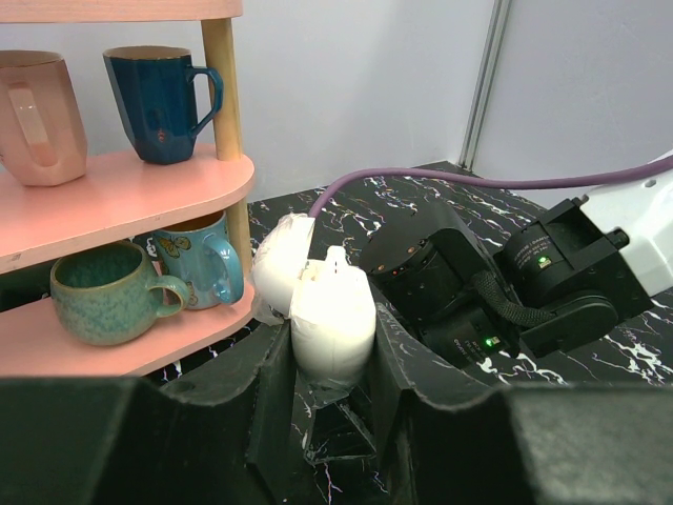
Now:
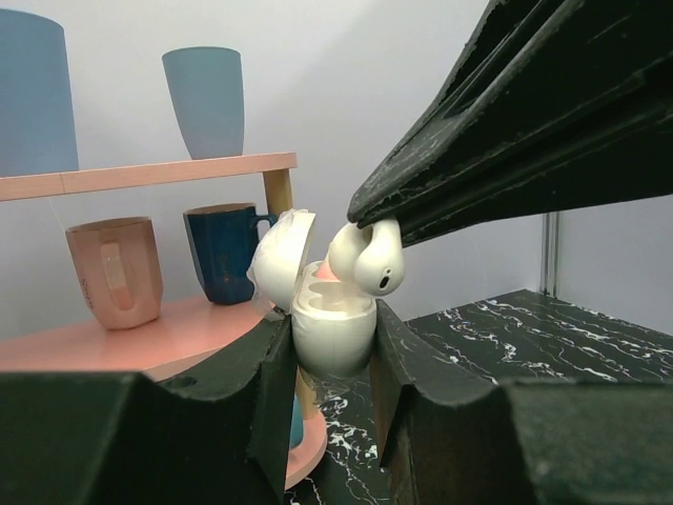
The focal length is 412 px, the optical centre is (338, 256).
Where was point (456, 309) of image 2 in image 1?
[382, 176]
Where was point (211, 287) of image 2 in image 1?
[143, 144]
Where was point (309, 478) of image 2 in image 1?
[246, 325]
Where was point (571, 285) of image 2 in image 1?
[486, 161]
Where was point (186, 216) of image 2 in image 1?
[108, 58]
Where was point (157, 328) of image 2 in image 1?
[84, 188]
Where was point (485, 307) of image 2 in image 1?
[408, 176]
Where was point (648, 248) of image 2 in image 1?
[559, 134]
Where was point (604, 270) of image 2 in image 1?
[517, 150]
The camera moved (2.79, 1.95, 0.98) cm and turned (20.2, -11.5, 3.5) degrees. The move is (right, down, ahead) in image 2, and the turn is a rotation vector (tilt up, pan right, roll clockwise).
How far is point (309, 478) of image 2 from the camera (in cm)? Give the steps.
Match in image 1: (246, 325)
Lens distortion: small
Corrected for the turn = (246, 325) rotated by (-20.2, 11.5, -3.5) degrees = (334, 491)
Shift in x = 334 - 309 = 25 px
Pixels from centre = 334 - 338 = -4 px
Depth = (focal length * move right - pixels from centre * move ahead) / shift = (412 * 2.79 - (-4) * 0.98) / 25 = (1149.48 - (-3.92)) / 25 = 1153.4 / 25 = 46.1 cm
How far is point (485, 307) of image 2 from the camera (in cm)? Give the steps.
Match in image 1: (408, 176)
Lens distortion: small
Corrected for the turn = (408, 176) rotated by (-20.2, 11.5, -3.5) degrees = (496, 316)
Shift in x = 496 - 485 = 11 px
Pixels from centre = 496 - 338 = 158 px
Depth = (focal length * move right - pixels from centre * move ahead) / shift = (412 * 2.79 - 158 * 0.98) / 11 = (1149.48 - 154.84) / 11 = 994.64 / 11 = 90.4 cm
